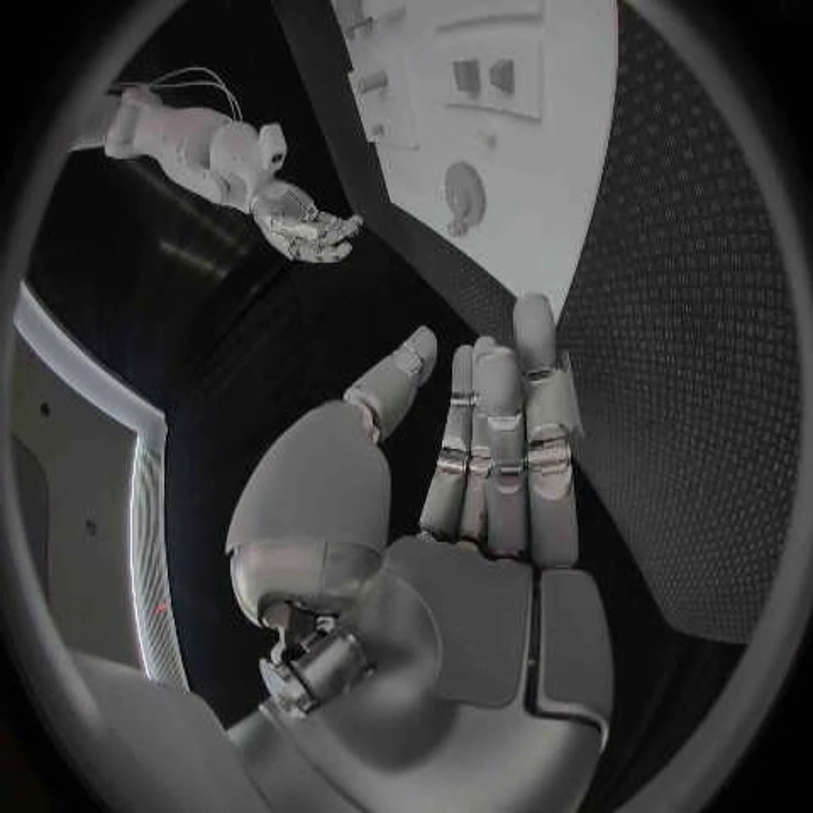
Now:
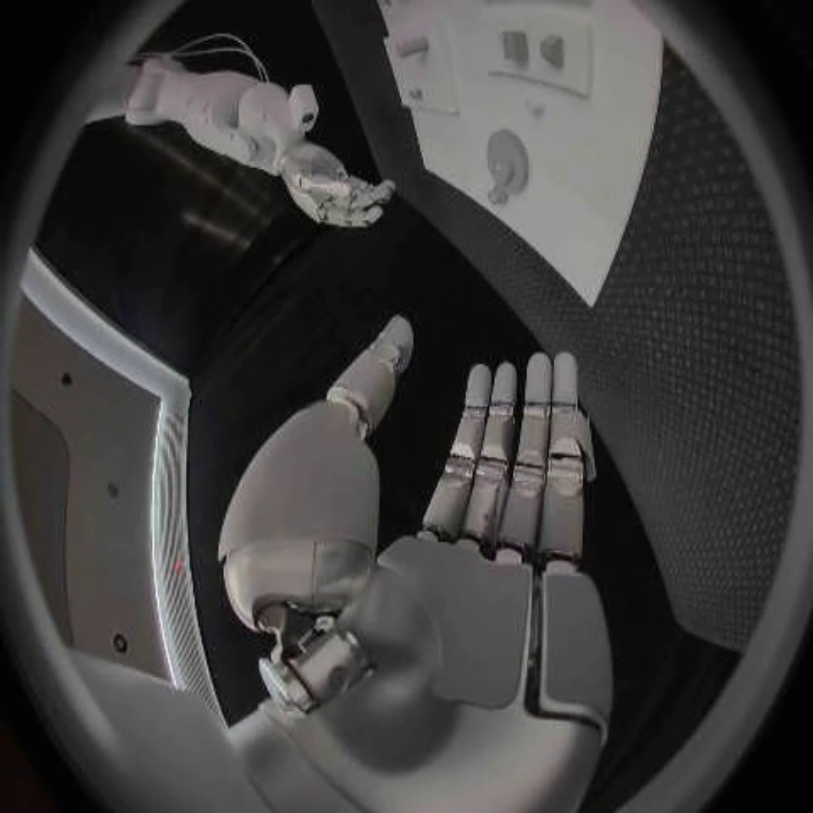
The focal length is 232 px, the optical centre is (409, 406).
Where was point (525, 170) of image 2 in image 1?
[482, 201]
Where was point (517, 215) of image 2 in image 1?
[476, 246]
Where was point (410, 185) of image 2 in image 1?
[377, 217]
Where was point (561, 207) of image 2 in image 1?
[517, 235]
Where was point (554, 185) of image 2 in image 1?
[510, 214]
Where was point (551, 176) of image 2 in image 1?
[506, 206]
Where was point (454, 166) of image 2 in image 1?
[417, 200]
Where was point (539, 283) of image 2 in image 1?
[501, 311]
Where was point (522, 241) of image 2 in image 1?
[483, 271]
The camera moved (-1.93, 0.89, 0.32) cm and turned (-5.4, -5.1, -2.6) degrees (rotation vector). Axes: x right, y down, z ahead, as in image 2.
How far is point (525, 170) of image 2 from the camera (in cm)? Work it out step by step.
In image 1: (482, 201)
Lens distortion: too large to triangulate
Estimated depth ≈ 17.3 cm
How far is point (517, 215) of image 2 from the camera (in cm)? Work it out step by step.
In image 1: (476, 246)
Lens distortion: too large to triangulate
Estimated depth ≈ 23.2 cm
